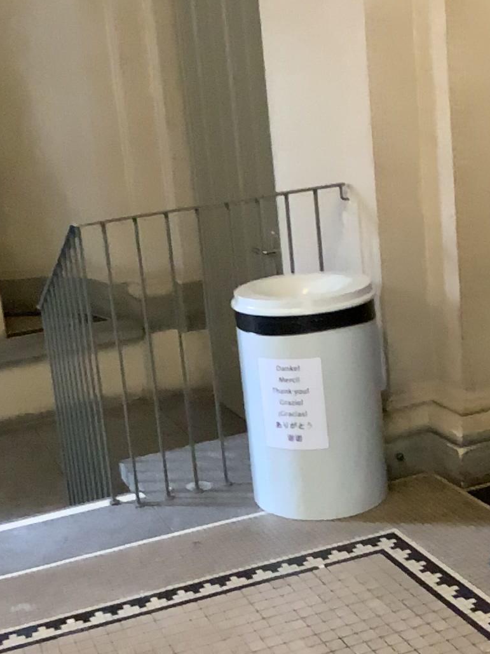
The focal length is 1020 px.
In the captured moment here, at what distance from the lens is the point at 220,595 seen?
285cm

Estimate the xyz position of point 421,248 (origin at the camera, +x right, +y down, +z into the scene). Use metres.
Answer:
(0.58, -0.26, 3.42)

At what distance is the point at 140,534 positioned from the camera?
10.8 ft

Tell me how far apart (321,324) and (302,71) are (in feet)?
3.43

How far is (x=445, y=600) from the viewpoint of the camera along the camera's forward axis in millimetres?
2703

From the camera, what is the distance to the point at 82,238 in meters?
3.35

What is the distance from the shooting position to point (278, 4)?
3680mm

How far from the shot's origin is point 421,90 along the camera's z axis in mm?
3313

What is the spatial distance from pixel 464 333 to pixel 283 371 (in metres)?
0.70

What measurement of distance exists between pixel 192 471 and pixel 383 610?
1.15 metres

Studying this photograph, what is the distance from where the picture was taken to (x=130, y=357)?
11.3 feet

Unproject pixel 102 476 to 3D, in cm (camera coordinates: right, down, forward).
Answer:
(-51, 54, 363)

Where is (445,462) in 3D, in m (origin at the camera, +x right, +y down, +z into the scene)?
(0.66, 0.45, 3.43)

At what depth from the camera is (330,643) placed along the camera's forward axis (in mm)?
2560

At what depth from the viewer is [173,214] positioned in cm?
345
